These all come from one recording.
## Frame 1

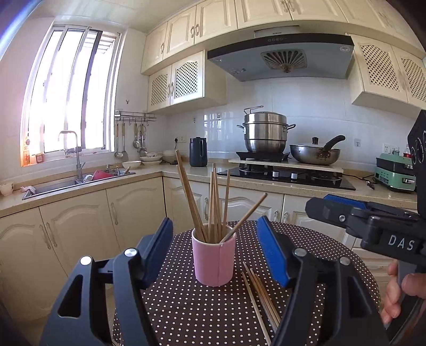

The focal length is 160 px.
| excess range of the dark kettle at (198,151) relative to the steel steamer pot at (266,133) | 36 cm |
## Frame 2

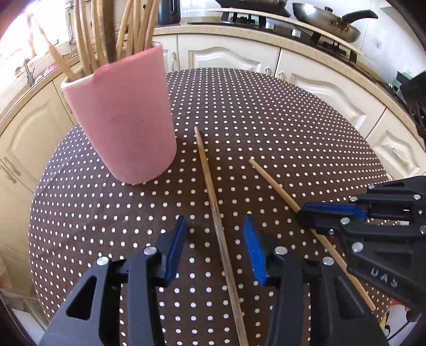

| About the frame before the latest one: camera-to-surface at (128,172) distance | 103 cm |
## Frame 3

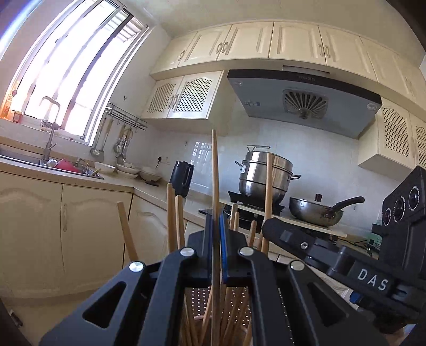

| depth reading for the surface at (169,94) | 126 cm |
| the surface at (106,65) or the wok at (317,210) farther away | the surface at (106,65) |
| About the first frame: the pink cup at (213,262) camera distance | 26 cm |
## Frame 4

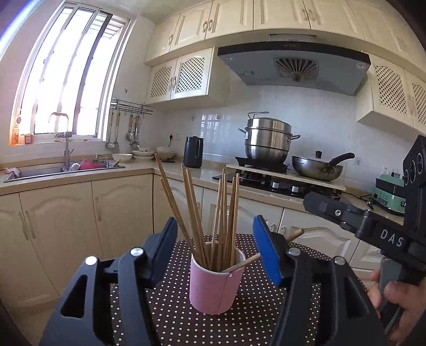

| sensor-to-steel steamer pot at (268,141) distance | 85 cm |
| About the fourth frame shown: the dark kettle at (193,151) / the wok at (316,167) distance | 82 cm |
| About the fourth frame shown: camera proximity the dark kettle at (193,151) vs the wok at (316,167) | the wok |
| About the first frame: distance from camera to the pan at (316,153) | 70 cm |
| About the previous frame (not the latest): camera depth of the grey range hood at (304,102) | 82 cm |
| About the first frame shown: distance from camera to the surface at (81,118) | 103 cm |
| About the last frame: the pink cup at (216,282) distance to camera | 19 cm |
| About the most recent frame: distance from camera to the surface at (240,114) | 129 cm |
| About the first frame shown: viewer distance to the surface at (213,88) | 119 cm |
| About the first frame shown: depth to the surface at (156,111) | 148 cm |
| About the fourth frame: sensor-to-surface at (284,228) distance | 65 cm |
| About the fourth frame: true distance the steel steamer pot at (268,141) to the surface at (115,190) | 89 cm |
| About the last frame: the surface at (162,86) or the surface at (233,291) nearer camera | the surface at (233,291) |
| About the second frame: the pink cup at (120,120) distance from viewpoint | 9 cm |
